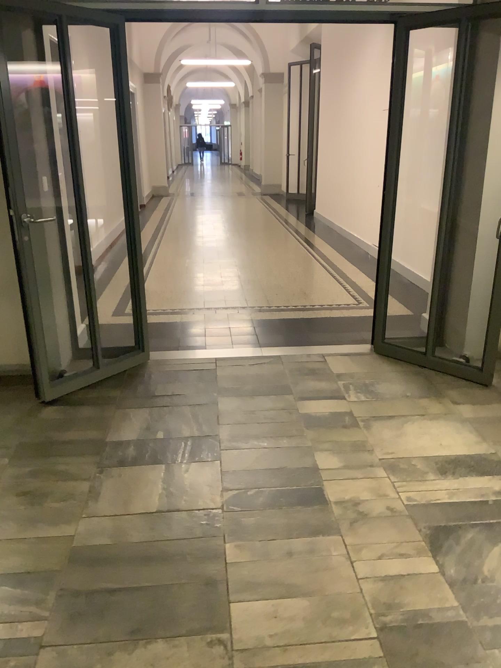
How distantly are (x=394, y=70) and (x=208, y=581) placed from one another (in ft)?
9.86

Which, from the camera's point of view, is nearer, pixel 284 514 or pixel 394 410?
pixel 284 514

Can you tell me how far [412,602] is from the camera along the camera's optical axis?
1.84m

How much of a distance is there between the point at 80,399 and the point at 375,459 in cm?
171

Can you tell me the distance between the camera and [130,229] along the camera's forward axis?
356 centimetres

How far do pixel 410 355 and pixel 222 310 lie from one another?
68.6 inches

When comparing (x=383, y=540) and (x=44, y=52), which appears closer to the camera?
(x=383, y=540)

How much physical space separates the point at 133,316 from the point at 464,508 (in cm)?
229

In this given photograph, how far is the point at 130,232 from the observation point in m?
3.56

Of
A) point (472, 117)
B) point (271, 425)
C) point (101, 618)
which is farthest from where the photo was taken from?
point (472, 117)

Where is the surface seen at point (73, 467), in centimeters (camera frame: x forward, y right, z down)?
(261, -83, 66)

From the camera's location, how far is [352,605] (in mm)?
1828

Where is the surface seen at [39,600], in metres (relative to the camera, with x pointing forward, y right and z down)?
(1.87, -0.71, 0.92)

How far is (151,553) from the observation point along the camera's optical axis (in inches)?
81.7

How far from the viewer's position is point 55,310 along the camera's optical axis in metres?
3.49

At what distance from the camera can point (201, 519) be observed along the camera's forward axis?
2258mm

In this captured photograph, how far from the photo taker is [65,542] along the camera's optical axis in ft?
6.99

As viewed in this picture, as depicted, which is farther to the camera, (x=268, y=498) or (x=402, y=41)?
(x=402, y=41)

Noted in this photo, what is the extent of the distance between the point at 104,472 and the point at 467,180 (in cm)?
284

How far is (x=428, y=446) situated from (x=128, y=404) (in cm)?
165

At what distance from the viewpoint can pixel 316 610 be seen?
1.81 m

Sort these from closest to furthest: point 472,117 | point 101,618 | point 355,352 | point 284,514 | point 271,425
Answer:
point 101,618, point 284,514, point 271,425, point 472,117, point 355,352

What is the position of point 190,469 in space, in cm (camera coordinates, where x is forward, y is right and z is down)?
(259, -28, 67)
